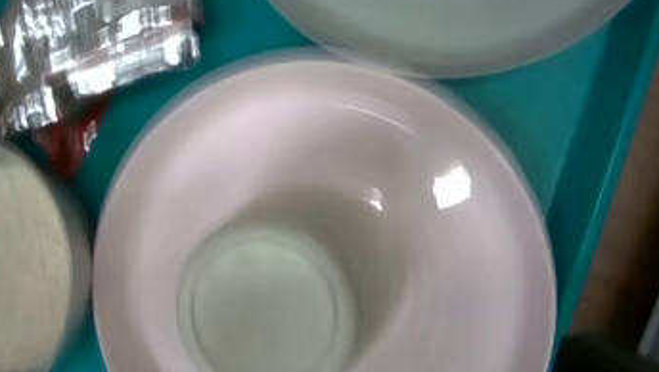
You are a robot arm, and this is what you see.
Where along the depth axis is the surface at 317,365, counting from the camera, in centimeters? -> Its depth is about 18.4 cm.
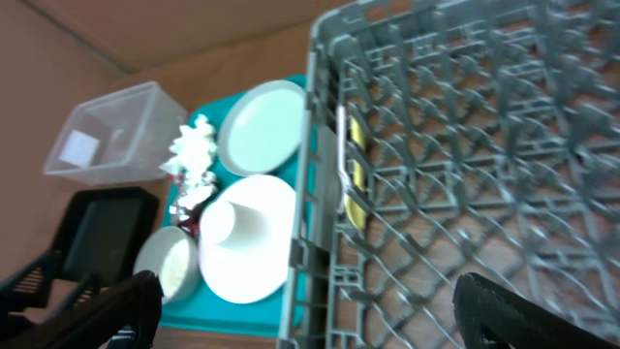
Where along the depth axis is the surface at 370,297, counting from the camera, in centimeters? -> Its depth is about 35.9 cm.
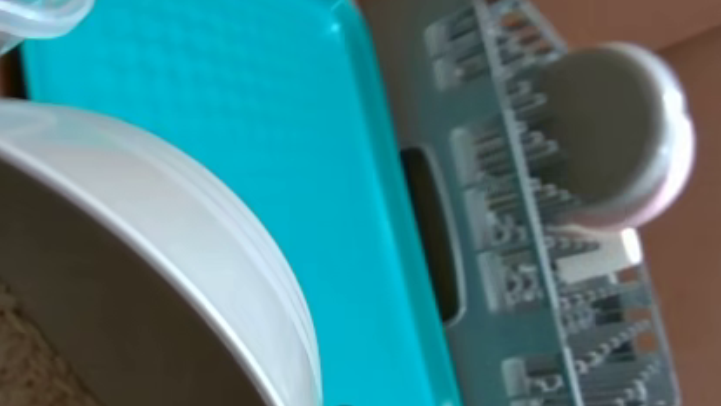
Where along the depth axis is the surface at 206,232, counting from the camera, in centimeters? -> Its depth is about 8.5 cm.
